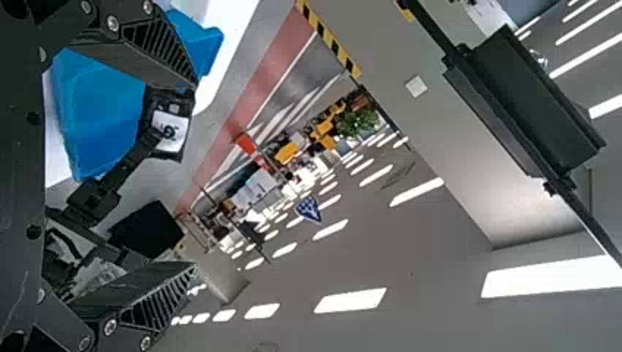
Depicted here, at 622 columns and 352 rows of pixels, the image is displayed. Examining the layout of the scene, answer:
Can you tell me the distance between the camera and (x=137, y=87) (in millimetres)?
586

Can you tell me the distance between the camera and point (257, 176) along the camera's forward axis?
828.9cm

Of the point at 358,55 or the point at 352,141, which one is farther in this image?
the point at 352,141

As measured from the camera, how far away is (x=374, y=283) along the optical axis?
11.907 feet

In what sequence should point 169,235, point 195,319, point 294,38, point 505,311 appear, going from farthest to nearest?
point 195,319 → point 169,235 → point 294,38 → point 505,311

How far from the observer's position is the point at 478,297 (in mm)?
2373

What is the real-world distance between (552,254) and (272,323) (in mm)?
3612

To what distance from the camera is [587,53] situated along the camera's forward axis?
16.076 ft

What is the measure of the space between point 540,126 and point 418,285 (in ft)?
6.68

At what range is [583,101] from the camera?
12.200 feet

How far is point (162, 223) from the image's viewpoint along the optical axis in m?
4.59

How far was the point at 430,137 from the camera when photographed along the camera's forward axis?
2520 mm

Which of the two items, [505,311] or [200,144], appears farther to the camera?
[200,144]

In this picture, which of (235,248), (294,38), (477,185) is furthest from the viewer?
(235,248)

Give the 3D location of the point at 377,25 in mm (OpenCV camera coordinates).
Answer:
(485, -1093, 2310)

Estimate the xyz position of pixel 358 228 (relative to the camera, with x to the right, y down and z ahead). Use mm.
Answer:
(812, 918, 5465)

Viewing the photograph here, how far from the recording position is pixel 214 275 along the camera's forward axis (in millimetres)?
6564

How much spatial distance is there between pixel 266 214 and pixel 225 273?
2517mm

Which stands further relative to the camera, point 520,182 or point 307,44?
point 307,44

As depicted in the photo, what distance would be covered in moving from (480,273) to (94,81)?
2.86 metres

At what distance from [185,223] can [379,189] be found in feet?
14.10

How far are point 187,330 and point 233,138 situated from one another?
427.9 centimetres

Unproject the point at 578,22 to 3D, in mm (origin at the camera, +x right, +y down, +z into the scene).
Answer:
(5774, -3292, 6802)
